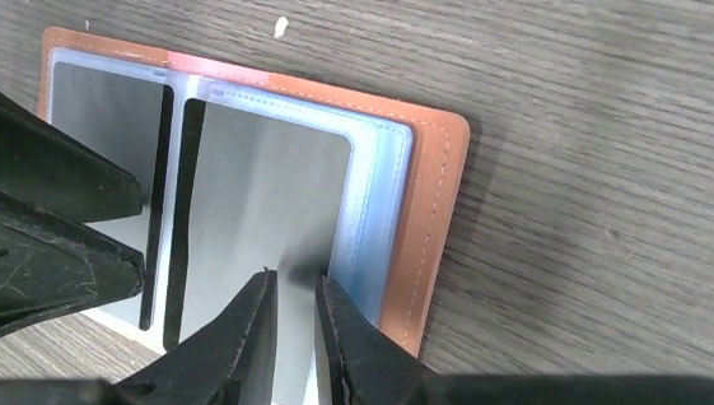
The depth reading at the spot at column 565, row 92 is five inches.
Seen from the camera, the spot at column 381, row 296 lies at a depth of six inches.
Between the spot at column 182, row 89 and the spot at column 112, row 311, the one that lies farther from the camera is the spot at column 112, row 311.
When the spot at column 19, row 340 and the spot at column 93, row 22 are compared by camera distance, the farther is the spot at column 19, row 340.
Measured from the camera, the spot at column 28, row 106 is eight inches away.
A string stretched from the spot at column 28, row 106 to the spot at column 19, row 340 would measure four inches.
